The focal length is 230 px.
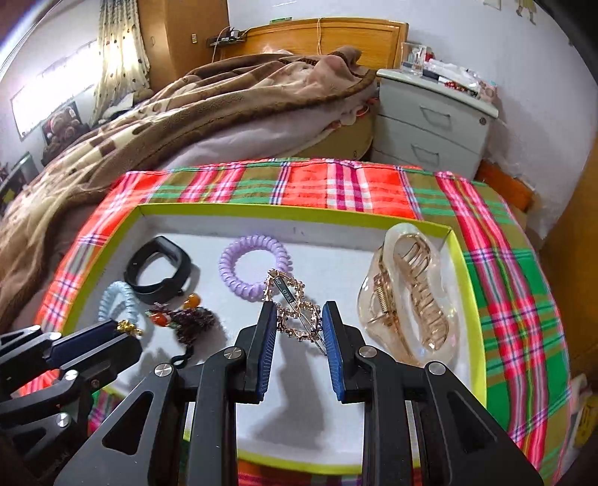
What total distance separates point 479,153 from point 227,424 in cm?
80.5

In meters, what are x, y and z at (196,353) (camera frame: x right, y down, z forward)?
(-0.063, 0.064, 0.124)

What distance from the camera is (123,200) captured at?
0.233 metres

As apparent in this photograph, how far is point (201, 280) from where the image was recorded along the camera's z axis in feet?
0.525

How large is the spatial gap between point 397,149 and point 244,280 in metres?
0.746

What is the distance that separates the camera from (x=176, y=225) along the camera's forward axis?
0.618 feet

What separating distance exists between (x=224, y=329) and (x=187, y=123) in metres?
0.446

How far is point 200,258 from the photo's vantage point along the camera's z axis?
17.3cm

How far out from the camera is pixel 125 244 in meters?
0.170

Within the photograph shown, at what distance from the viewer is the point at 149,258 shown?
176mm

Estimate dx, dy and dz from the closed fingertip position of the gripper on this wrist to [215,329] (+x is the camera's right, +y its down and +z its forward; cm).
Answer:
(-5.3, 1.4, 0.6)

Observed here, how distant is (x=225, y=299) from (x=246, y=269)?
2.8cm

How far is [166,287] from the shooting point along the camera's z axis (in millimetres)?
138

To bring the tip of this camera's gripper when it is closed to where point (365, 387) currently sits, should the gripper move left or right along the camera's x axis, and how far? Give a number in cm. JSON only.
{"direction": "right", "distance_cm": 2.1}

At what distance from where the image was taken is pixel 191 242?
0.184 m

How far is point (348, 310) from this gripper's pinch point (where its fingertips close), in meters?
0.034

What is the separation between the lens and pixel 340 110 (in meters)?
0.556

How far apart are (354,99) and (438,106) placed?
27.0 centimetres

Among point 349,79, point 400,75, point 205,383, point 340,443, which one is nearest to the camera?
point 205,383

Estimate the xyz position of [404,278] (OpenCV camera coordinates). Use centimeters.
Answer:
(6.0, 1.5, 11.8)

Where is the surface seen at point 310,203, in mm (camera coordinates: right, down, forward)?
(12, -42, 200)

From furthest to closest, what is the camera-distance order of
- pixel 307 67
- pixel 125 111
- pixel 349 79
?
pixel 125 111 → pixel 307 67 → pixel 349 79

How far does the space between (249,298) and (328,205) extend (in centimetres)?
10.6

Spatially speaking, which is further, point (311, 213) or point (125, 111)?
point (125, 111)

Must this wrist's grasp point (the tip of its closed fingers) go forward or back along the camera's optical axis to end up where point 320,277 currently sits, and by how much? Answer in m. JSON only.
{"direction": "forward", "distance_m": 0.029}

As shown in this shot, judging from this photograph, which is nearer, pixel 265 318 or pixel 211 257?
pixel 265 318

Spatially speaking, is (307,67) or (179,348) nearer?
(179,348)
